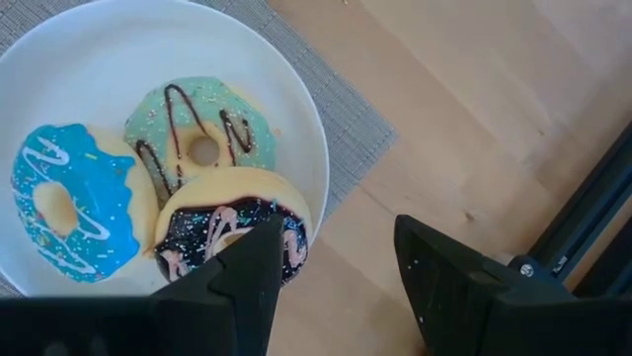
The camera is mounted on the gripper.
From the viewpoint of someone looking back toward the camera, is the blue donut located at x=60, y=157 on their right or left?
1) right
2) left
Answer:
1
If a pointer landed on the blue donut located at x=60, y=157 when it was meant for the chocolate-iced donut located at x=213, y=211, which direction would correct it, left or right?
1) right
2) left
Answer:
1
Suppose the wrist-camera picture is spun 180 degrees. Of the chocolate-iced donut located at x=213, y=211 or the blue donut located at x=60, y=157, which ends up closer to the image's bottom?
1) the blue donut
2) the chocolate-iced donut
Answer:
1
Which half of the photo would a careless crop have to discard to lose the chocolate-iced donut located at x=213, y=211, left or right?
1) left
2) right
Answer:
1
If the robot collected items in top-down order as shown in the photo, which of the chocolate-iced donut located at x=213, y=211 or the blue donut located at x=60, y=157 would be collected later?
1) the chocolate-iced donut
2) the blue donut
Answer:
1
